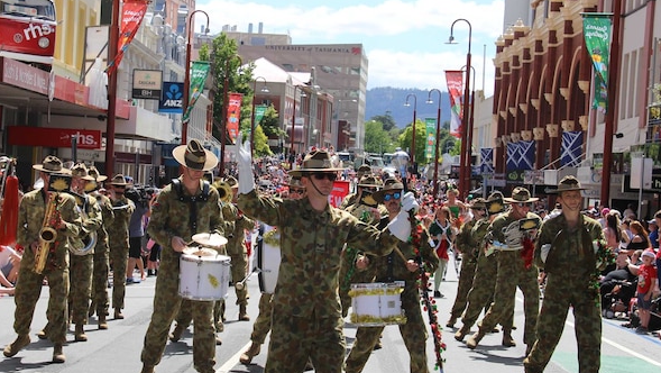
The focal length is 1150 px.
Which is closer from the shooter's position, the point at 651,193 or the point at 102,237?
the point at 102,237

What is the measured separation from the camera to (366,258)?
952cm

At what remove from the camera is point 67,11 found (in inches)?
1643

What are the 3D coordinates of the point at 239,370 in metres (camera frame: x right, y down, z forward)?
(-0.95, 1.91, 12.02)

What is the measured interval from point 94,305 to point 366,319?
7.39m

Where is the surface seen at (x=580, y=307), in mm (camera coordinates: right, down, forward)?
(2269, 1094, 10607)

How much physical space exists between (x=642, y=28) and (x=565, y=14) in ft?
37.0

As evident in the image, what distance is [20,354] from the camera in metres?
12.3

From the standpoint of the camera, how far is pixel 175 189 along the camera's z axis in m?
10.4

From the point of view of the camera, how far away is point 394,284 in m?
9.50

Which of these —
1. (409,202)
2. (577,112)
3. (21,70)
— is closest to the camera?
(409,202)

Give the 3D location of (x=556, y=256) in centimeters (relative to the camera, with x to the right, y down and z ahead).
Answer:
(207, 64, 1073)

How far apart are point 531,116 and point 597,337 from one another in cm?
5156

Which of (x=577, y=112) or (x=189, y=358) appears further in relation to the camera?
(x=577, y=112)

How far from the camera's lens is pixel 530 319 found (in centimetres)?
1422

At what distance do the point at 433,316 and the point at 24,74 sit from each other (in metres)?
16.7

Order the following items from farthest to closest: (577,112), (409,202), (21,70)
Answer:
(577,112)
(21,70)
(409,202)

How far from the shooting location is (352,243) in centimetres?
805

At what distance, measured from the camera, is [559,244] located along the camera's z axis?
10.7 meters

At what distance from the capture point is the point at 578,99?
167 ft

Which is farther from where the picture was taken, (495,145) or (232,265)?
(495,145)

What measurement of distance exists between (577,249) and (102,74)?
1107 inches

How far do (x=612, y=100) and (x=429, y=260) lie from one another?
17.8m
